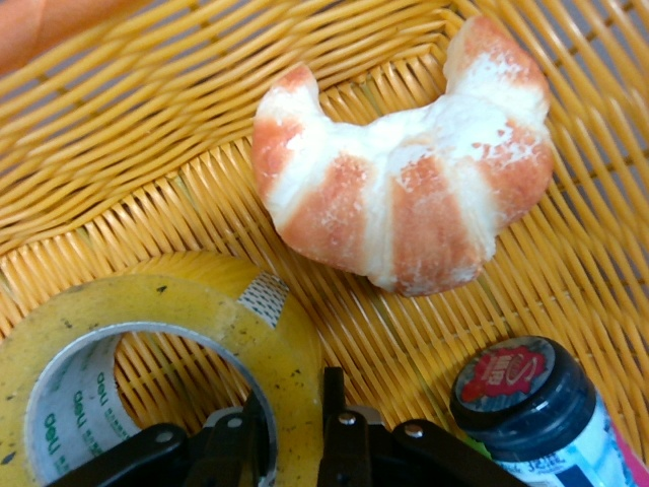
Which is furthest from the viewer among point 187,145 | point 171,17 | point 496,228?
point 187,145

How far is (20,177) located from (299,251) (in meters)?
0.096

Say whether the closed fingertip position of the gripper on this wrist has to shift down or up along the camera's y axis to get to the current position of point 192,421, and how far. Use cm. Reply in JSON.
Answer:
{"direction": "down", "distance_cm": 2.1}

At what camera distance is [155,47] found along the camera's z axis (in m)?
0.109

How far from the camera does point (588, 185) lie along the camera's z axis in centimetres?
14.0

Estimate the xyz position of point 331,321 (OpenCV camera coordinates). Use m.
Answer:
(0.002, 0.033, 0.171)

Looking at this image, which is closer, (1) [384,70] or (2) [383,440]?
(2) [383,440]

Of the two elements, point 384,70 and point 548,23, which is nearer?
point 548,23

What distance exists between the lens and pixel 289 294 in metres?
0.154

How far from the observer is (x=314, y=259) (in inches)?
5.32

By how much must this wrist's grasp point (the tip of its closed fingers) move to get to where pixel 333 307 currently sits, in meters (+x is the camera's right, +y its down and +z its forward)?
(0.014, -0.032, 0.008)

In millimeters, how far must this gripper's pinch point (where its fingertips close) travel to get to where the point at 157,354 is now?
66

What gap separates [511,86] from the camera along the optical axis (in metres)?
0.118

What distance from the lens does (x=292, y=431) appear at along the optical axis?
0.391 ft

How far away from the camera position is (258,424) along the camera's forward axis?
121 mm

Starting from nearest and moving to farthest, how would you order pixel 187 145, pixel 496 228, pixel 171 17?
pixel 171 17 → pixel 496 228 → pixel 187 145

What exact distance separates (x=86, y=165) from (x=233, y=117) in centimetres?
5.5

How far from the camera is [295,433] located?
0.120 metres

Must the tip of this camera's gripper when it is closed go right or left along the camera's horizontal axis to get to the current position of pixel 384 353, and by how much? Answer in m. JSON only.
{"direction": "right", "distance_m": 0.036}

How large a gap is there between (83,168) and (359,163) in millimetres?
98

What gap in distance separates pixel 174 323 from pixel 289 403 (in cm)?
4.1

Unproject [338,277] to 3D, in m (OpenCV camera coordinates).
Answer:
(0.005, 0.014, 0.168)

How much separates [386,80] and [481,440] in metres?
0.140

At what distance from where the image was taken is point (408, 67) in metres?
0.153

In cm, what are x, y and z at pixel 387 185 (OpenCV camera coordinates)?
(1.9, -1.8, 12.1)

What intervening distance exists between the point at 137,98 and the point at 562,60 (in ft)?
0.438

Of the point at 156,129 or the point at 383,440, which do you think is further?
the point at 156,129
